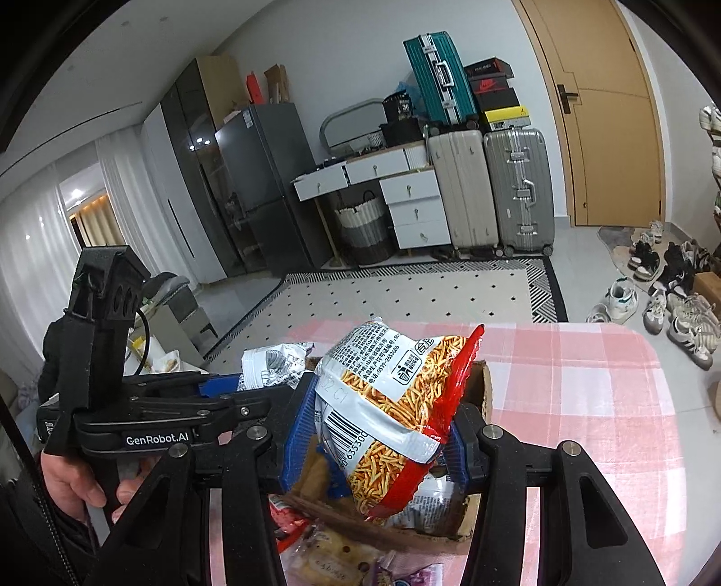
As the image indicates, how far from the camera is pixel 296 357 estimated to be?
17.9 cm

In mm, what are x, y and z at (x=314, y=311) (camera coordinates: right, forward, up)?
(-413, 1954, 0)

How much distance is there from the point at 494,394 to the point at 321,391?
316 mm

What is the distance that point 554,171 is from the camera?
165.2 centimetres

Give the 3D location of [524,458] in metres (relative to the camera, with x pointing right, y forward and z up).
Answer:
(0.043, 0.062, -0.042)

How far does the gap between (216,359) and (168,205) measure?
2506mm

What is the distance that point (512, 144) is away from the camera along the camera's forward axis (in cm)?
128.4

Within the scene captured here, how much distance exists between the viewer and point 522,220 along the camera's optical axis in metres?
1.529

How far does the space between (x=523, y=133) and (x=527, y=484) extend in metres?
1.817

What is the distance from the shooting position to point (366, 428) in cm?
9.1

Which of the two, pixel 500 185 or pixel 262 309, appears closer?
pixel 500 185

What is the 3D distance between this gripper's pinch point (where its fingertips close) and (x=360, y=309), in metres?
1.659

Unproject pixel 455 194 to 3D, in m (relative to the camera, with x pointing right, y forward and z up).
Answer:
(0.545, 1.646, 0.768)

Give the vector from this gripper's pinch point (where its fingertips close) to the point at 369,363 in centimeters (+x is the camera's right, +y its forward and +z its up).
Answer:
(-0.2, -2.5, 1.7)

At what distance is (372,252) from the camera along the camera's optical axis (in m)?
2.220

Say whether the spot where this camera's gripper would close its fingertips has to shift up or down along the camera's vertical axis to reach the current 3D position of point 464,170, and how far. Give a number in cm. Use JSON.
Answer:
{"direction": "up", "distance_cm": 92.7}

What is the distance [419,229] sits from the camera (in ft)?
6.355

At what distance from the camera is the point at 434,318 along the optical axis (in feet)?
4.837

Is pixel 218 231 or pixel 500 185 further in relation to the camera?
pixel 218 231

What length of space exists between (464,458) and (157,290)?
225.4cm

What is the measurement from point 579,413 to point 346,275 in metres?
2.141

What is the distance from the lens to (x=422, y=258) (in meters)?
2.140

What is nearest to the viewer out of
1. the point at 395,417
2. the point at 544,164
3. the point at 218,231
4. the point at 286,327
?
the point at 395,417

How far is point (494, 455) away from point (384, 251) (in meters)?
2.234

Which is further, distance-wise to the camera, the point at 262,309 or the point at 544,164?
the point at 262,309

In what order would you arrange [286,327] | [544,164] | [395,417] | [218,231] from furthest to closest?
[218,231]
[286,327]
[544,164]
[395,417]

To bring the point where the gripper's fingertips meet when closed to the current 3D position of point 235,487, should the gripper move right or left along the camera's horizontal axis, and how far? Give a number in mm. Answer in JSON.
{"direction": "left", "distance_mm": 35}
